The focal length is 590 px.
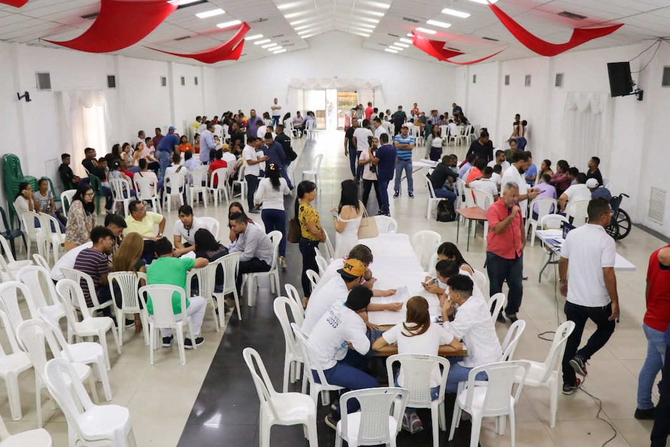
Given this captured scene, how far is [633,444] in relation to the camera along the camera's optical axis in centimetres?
383

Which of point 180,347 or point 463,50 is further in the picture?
point 463,50

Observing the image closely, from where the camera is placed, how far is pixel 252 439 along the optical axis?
12.8ft

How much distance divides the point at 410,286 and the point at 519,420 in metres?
1.29

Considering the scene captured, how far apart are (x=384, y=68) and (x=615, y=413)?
23393mm

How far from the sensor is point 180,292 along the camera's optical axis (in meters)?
4.81

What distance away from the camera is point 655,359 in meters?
3.97

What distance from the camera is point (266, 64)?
85.3ft

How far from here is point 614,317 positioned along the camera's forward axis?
421cm

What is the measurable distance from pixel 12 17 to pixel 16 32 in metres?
1.28

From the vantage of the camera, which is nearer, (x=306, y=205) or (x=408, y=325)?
(x=408, y=325)

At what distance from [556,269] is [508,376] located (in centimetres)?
388

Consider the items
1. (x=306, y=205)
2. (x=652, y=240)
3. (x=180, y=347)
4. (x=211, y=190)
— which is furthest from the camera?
(x=211, y=190)

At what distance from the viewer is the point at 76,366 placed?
13.2 feet

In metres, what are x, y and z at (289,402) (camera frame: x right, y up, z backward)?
(-0.28, -1.09, -3.57)

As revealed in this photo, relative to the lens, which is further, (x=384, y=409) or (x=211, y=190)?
(x=211, y=190)

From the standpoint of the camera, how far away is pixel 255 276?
21.1 feet

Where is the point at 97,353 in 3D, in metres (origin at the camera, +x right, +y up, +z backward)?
(-1.74, -0.95, -4.29)

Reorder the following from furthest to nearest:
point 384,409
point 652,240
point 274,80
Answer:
point 274,80, point 652,240, point 384,409

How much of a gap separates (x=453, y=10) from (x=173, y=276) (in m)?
7.65

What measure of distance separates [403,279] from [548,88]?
34.7ft

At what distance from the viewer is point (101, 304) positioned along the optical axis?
5242 mm

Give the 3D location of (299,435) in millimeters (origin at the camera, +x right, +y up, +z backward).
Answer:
(-240, -1418, -3939)
